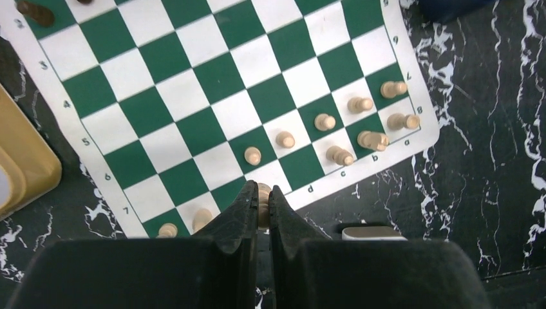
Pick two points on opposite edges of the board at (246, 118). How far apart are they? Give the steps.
Actual size: about 36.8 cm
Opposite edges: (56, 118), (436, 118)
Size in pixels = 436 - 56 = 380 px
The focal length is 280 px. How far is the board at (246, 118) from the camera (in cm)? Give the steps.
Depth = focal length * actual size / size in pixels = 280 * 36.8 / 380 = 27.1 cm
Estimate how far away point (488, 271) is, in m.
0.32
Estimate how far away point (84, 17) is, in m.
0.24
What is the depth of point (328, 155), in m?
0.28
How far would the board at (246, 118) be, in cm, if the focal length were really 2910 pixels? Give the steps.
Depth = focal length * actual size / size in pixels = 2910 * 36.8 / 380 = 281.8 cm
